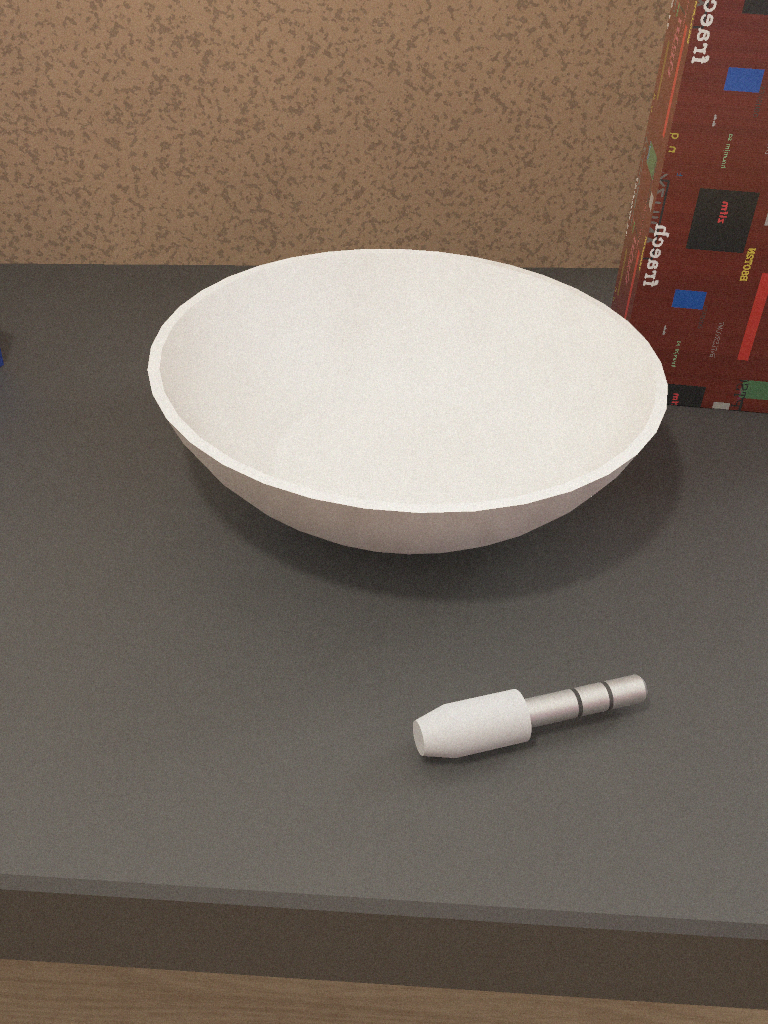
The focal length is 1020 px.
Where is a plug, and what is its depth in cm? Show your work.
Pixel: (515, 716)
Edges: (414, 739), (646, 687)
Size in pixels = √((646 - 414)² + (739 - 687)²) = 238 px
Physical size ≈ 5.4 cm
Depth = focal length · physical size / size in pixels = 1020 · 5.4 / 238 = 23.1 cm
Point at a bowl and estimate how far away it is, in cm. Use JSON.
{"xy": [406, 395], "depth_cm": 32.6}
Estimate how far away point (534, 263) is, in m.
0.416
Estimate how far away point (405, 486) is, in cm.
28.8
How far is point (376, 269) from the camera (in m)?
0.327
